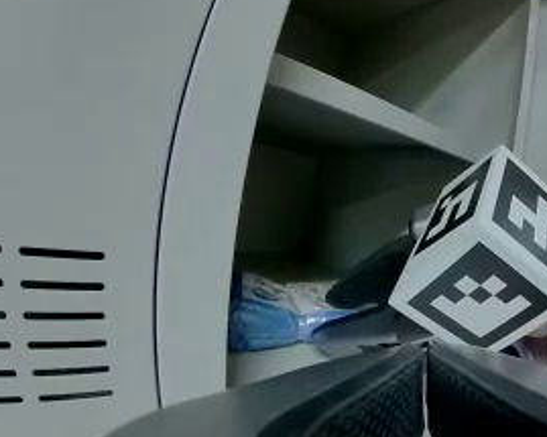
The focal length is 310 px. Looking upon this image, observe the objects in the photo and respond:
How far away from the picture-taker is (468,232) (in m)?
0.102

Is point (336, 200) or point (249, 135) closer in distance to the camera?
point (249, 135)

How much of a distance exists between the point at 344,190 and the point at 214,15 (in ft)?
1.383

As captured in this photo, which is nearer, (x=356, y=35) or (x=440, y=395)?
(x=440, y=395)

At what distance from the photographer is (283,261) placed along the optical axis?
55.9cm

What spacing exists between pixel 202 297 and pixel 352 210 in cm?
38.4

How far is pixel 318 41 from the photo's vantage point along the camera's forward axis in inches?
20.98

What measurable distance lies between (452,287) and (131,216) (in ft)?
0.433

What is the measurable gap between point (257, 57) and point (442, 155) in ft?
0.934

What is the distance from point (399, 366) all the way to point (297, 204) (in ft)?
1.712

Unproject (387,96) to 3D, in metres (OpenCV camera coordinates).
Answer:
(0.164, -0.191, 0.432)

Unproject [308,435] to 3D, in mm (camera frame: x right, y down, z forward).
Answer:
(4, 46, 60)

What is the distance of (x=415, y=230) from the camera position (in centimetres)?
18.0

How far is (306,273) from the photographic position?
19.54 inches

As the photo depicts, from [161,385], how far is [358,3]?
0.529 m

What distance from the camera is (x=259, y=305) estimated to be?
0.260 m

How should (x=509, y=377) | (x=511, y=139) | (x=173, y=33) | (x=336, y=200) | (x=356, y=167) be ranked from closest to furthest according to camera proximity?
1. (x=509, y=377)
2. (x=173, y=33)
3. (x=511, y=139)
4. (x=356, y=167)
5. (x=336, y=200)

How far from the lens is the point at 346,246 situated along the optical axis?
1.618 feet

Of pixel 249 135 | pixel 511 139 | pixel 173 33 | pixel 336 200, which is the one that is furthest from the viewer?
pixel 336 200

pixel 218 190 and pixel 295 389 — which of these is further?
pixel 218 190

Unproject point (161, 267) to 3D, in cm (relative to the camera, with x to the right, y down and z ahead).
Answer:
(-4.3, 1.8, 12.6)

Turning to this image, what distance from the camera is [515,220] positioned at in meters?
0.102

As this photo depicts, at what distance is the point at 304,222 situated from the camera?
61.2 cm
